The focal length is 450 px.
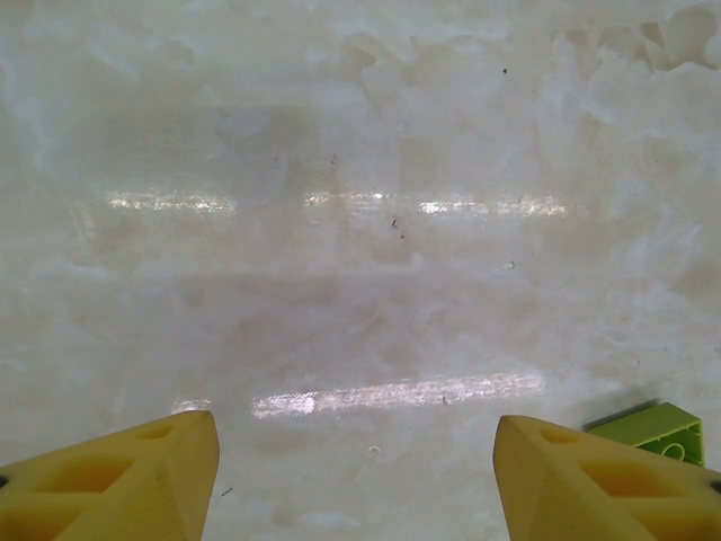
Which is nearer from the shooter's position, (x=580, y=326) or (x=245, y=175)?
(x=245, y=175)

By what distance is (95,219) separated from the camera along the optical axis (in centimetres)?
16.7

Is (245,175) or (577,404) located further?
(577,404)

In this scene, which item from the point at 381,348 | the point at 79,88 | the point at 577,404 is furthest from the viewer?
the point at 577,404

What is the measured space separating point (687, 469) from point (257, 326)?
150mm

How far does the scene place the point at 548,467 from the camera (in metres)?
0.071

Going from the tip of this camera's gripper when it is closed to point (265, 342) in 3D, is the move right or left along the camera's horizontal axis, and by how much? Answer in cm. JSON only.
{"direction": "left", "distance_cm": 3.8}

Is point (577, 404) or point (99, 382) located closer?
point (99, 382)

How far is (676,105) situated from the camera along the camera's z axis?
0.669 feet

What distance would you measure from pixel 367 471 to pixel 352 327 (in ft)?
0.236

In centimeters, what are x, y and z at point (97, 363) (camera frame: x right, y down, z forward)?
(-10.3, 3.6, 17.7)

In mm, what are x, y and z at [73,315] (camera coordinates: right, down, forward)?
(-109, 16, 172)

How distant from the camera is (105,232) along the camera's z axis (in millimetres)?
169

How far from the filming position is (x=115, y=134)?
16.3 cm

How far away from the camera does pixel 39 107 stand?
0.157 meters

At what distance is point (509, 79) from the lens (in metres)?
0.187

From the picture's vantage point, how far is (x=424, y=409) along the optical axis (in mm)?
208

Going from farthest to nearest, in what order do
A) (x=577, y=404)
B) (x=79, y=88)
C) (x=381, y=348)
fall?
(x=577, y=404)
(x=381, y=348)
(x=79, y=88)

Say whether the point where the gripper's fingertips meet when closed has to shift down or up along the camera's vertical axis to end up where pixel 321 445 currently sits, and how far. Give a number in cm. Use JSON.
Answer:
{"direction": "down", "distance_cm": 4.4}

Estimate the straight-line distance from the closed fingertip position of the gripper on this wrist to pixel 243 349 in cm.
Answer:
10.4

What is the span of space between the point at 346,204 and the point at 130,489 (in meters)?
0.139

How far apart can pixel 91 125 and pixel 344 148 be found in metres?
0.094

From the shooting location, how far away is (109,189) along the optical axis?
6.55 inches

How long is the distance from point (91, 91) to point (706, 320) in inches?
11.94

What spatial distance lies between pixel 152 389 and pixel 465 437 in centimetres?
14.5

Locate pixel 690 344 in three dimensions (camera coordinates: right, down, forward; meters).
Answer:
(0.177, 0.037, 0.230)

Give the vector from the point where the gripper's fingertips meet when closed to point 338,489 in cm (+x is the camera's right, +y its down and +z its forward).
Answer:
(-0.8, 6.7, 11.3)
